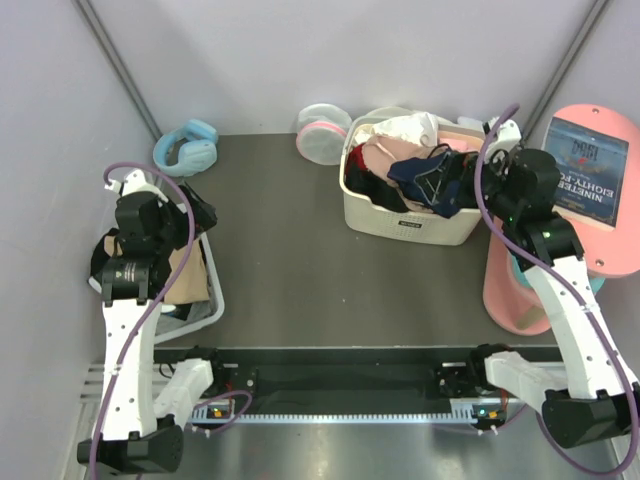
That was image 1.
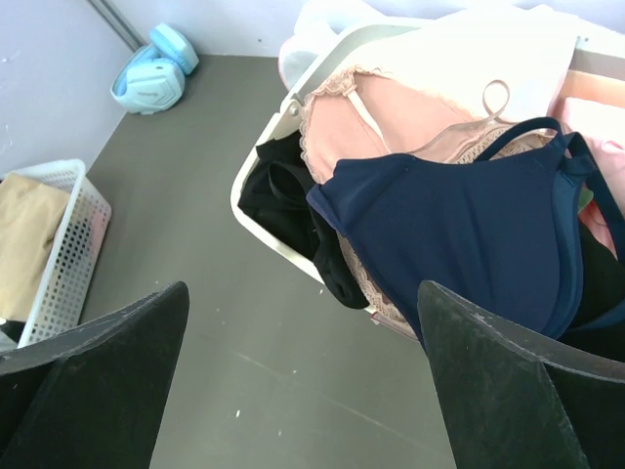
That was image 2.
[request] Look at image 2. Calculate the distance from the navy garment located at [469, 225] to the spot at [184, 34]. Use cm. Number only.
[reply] 76.6
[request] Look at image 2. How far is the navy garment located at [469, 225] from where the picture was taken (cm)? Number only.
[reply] 25.2
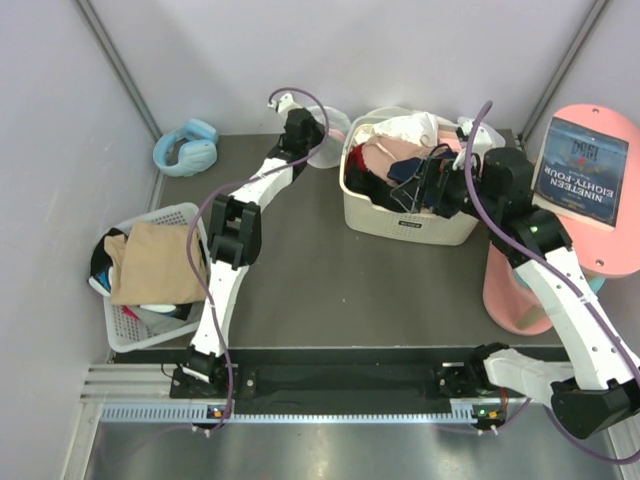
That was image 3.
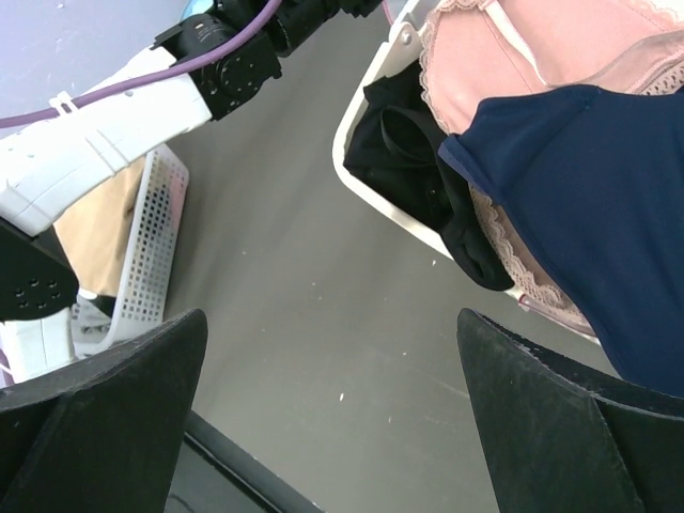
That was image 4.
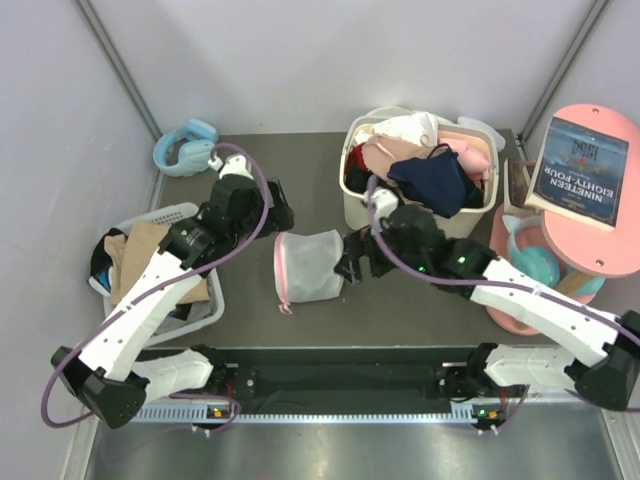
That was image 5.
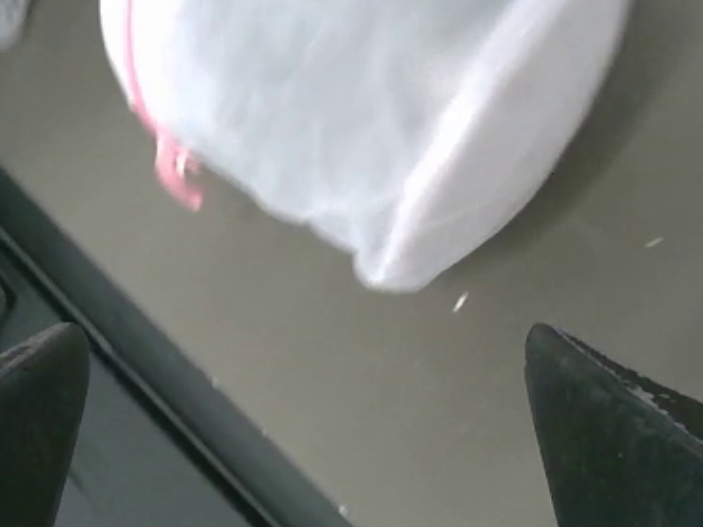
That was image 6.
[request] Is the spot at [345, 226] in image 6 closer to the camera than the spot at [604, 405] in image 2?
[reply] No.
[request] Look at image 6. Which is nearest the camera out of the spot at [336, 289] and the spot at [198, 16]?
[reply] spot at [198, 16]
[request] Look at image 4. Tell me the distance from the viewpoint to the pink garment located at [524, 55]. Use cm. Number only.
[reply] 26.6
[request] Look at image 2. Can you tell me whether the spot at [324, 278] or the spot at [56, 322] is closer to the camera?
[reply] spot at [324, 278]
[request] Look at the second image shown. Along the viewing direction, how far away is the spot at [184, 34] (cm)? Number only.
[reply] 78.3
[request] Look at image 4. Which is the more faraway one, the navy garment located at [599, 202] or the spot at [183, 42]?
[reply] spot at [183, 42]
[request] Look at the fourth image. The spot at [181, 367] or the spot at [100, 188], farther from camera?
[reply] spot at [100, 188]
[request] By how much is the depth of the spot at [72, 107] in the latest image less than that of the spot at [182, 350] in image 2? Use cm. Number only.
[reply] 10.4
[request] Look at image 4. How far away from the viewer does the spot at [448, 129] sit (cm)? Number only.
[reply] 28.2
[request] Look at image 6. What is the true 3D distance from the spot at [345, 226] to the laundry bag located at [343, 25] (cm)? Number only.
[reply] 7.0
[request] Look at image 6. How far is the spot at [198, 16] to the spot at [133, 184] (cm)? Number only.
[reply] 18.4
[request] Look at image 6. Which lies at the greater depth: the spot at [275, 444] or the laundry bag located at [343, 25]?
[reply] spot at [275, 444]
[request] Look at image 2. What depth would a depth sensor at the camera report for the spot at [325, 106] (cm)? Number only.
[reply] 34.7
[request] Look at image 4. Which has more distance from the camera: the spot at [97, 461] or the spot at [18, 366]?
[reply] spot at [18, 366]
